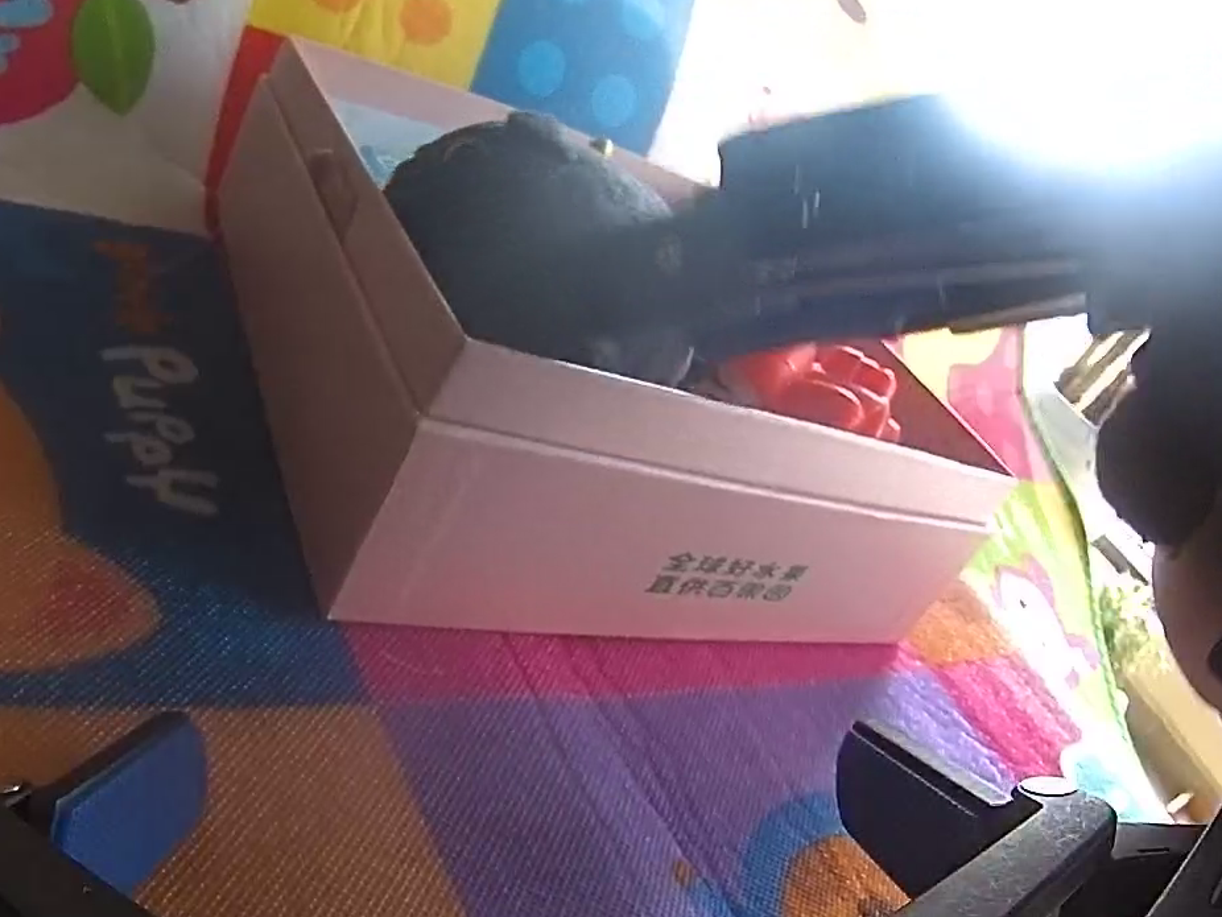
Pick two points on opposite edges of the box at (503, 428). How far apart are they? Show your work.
Actual size ≈ 21.9 cm
Edges: (229, 267), (863, 641)
Apparent size = sqrt((863 - 229)^2 + (641 - 267)^2) = 736 px
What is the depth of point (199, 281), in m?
0.28
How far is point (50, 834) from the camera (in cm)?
9.1
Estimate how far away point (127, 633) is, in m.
0.17
